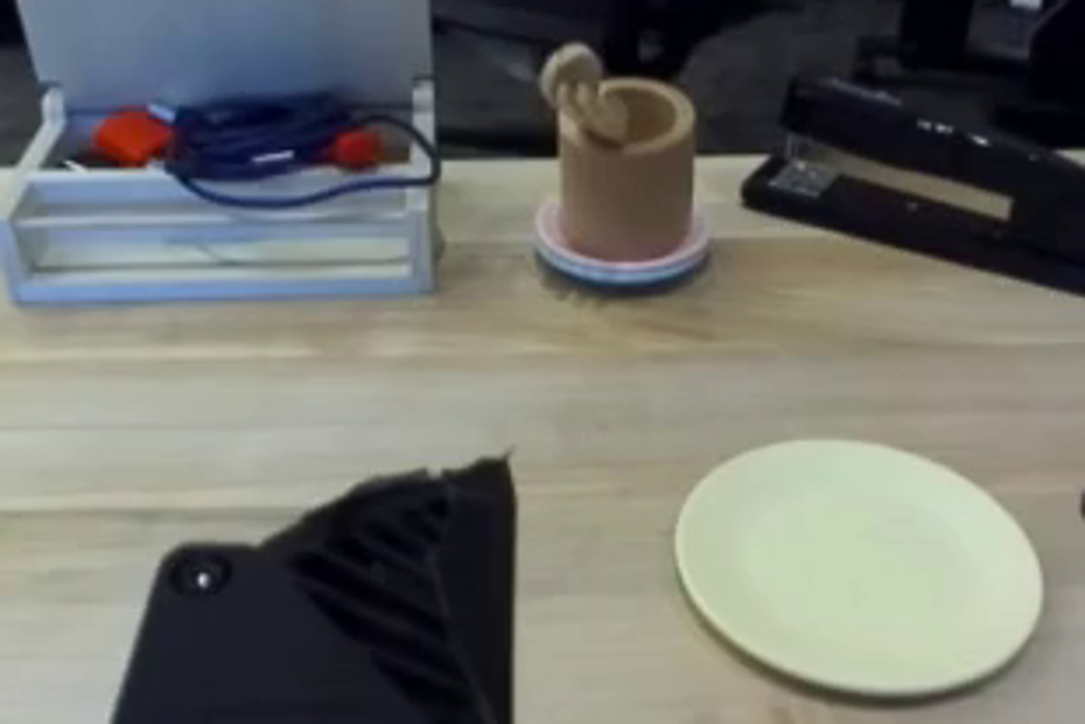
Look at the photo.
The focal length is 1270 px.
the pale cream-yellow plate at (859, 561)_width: 12 cm.
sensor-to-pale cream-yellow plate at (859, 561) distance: 42 cm.
